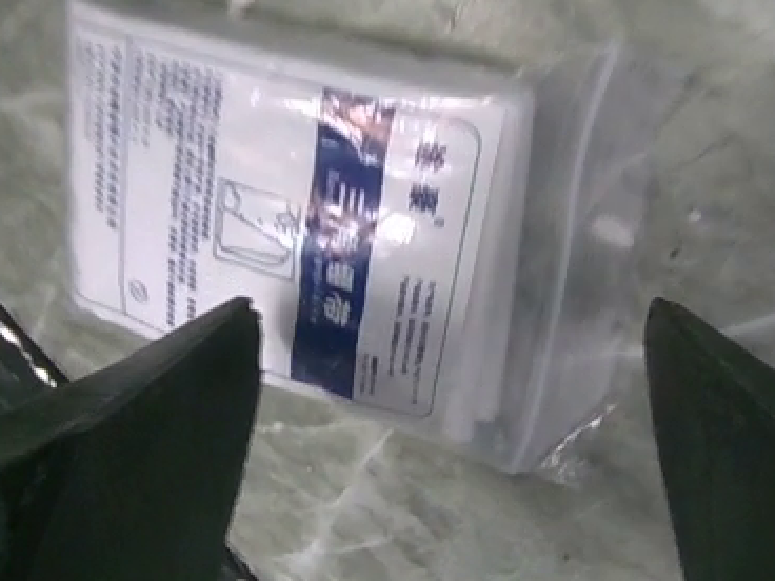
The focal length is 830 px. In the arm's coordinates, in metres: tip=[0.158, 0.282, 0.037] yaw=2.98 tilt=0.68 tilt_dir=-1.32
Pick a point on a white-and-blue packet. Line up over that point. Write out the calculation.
White-and-blue packet: pixel (319, 230)
Going straight down, the gripper lands at: (451, 317)
Offset right in the image ≈ -0.024 m
Offset up in the image ≈ 0.015 m
Image right, in the arm's axes = (cos(yaw), sin(yaw)) = (cos(2.98), sin(2.98)) = (-0.987, 0.161)
Image up, in the arm's axes = (-sin(yaw), cos(yaw)) = (-0.161, -0.987)
Move = offset right × image right + offset up × image up = -0.024 × (-0.987, 0.161) + 0.015 × (-0.161, -0.987) = (0.021, -0.019) m
New position = tip + move = (0.158, 0.282) + (0.021, -0.019) = (0.179, 0.263) m
Distance to move = √(0.021² + (-0.019)²) = 0.028 m
Lined up before moving (within 0.02 m)? 0.028 ≥ 0.02, so no
